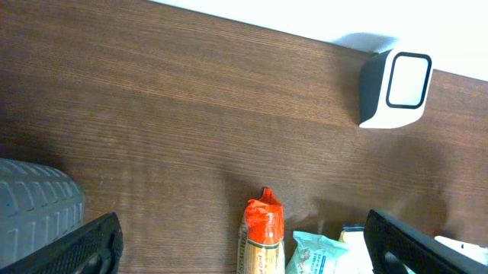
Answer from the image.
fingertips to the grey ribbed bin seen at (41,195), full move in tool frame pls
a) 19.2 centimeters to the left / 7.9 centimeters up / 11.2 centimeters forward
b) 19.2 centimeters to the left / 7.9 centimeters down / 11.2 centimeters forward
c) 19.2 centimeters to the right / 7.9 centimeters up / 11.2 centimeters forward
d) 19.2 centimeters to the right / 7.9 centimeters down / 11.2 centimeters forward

b

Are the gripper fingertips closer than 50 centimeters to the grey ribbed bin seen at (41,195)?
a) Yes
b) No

a

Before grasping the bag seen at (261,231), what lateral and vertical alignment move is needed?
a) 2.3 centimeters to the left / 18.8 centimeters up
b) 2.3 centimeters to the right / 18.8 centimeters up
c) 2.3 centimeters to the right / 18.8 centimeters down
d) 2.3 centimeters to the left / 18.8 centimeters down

c

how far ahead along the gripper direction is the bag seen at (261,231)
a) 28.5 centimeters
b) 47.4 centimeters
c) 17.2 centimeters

c

